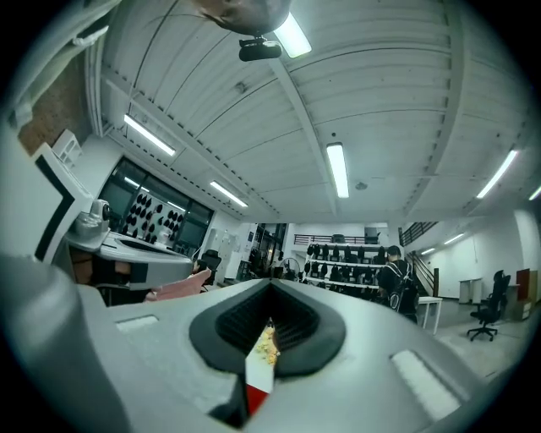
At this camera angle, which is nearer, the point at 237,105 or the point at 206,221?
the point at 237,105

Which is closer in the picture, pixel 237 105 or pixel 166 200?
pixel 237 105

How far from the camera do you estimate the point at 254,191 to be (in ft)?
11.024

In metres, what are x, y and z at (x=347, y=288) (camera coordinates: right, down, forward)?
(1.678, 1.541, 2.284)

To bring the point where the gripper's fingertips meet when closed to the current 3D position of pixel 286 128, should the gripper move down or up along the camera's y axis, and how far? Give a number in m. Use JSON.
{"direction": "up", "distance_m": 1.292}

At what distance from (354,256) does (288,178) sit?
220.2 centimetres

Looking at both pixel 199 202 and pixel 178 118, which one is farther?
pixel 199 202

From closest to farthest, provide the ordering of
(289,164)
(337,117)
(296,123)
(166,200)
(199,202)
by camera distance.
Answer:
(337,117), (296,123), (289,164), (166,200), (199,202)

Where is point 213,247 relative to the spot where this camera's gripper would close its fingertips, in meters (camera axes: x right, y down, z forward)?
(-1.844, 0.943, 3.842)

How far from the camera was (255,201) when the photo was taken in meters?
3.534

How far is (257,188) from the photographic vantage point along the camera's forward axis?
3184 millimetres

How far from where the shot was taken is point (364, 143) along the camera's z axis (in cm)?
141.0

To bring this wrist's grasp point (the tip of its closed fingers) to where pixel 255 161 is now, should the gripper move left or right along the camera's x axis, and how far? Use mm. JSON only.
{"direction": "left", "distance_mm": 262}

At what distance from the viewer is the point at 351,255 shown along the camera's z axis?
2.438 meters

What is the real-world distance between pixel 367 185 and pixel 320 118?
3.953 feet

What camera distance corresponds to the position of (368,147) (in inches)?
56.76

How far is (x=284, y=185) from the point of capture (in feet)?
9.304

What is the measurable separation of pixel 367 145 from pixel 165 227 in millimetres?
4748

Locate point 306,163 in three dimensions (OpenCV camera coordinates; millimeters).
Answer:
(639, -932, 2083)

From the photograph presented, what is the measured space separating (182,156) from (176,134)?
92.7 centimetres

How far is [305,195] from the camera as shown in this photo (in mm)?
3012

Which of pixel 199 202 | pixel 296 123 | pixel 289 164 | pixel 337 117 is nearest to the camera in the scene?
pixel 337 117

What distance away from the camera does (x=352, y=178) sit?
2073 mm

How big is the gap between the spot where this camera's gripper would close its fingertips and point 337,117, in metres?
1.905

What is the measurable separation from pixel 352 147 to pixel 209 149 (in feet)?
8.192

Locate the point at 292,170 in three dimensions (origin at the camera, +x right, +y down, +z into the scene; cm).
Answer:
(44.1, -89.1, 233.1)

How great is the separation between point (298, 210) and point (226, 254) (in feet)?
9.653
